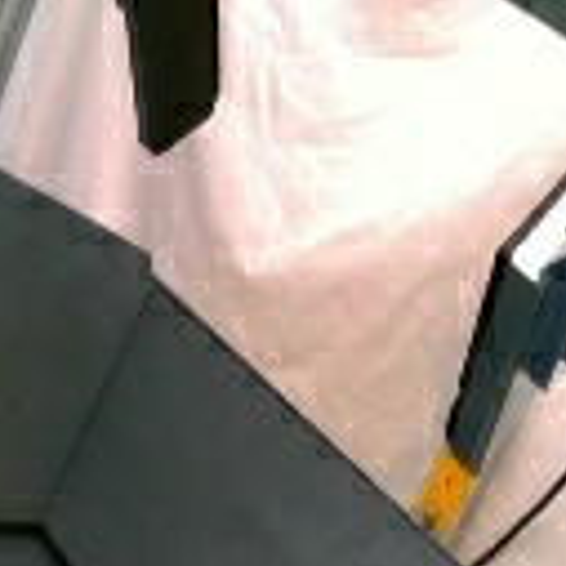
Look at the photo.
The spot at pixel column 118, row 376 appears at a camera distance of 59.3 cm.
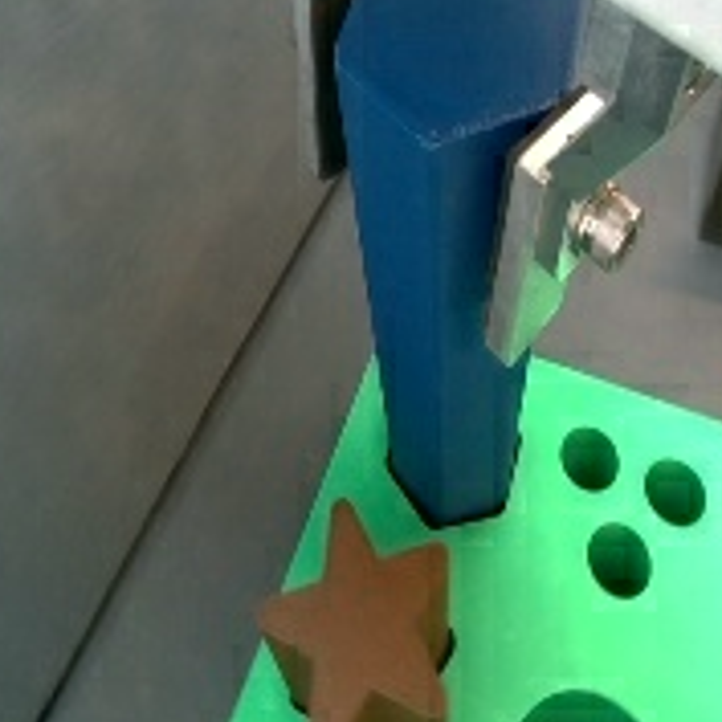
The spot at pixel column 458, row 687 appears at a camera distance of 20.7 cm.
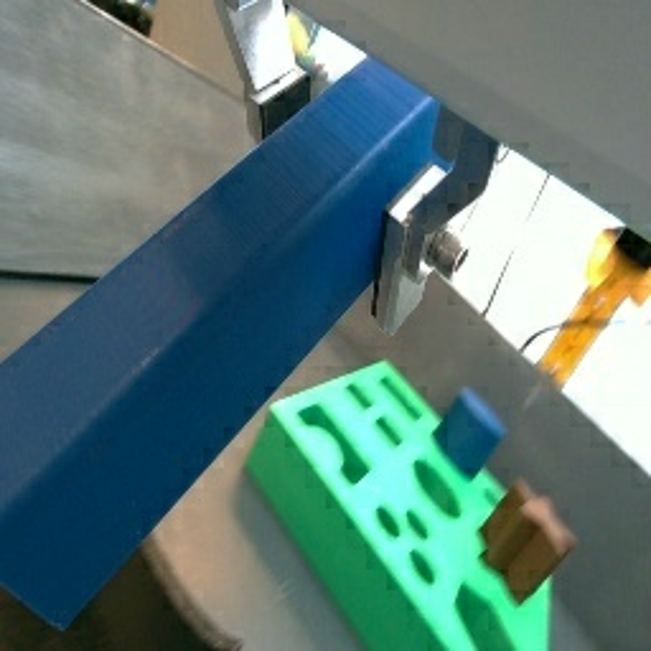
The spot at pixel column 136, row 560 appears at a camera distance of 17.1 cm.
